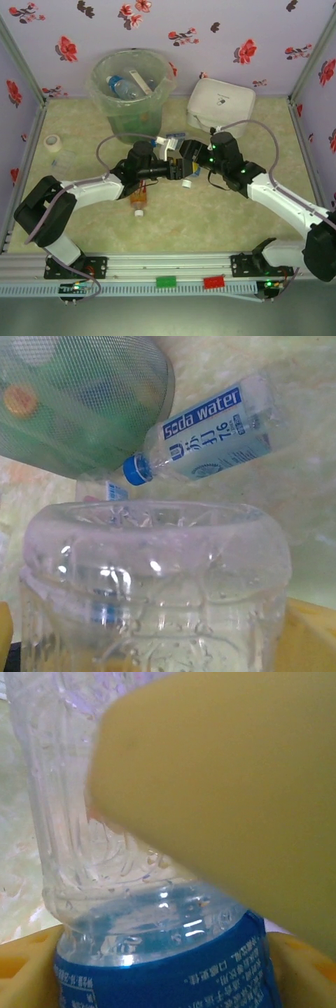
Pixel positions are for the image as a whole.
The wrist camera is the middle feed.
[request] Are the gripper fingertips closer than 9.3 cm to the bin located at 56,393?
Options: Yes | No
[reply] No
